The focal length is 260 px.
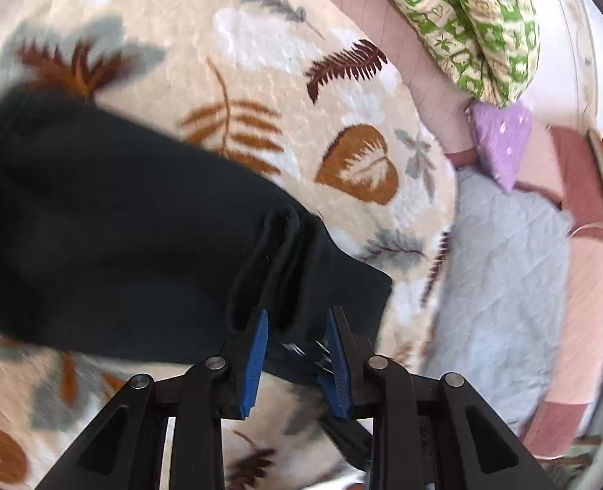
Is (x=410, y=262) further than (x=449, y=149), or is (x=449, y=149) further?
(x=449, y=149)

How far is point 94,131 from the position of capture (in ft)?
0.348

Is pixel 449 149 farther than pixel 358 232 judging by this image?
Yes

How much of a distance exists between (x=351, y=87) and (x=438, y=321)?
47.1 cm

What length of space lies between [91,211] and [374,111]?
1.153ft

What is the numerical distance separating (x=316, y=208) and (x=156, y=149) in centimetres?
15.9

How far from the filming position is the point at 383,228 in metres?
0.328

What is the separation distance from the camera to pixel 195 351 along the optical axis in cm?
16.3

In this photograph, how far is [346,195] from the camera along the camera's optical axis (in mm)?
278

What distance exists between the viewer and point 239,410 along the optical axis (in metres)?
0.063

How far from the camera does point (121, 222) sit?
0.402 ft

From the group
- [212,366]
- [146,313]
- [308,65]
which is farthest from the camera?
[308,65]

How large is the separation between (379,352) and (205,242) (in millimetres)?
291

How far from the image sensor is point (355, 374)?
0.244 feet

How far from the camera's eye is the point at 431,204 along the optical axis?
17.23 inches

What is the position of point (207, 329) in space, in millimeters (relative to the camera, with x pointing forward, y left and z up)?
(165, 66, -60)

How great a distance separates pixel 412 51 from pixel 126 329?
50.4 cm

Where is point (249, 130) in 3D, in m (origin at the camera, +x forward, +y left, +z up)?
(0.199, 0.044, 0.097)

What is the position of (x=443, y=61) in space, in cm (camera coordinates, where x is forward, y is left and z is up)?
(26.4, -21.1, 27.1)

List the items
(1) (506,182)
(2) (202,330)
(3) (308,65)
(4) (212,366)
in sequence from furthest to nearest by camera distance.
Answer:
(1) (506,182) > (3) (308,65) > (2) (202,330) > (4) (212,366)

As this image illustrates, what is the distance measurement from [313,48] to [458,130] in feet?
1.233

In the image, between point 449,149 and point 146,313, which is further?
point 449,149

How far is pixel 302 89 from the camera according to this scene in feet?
0.763
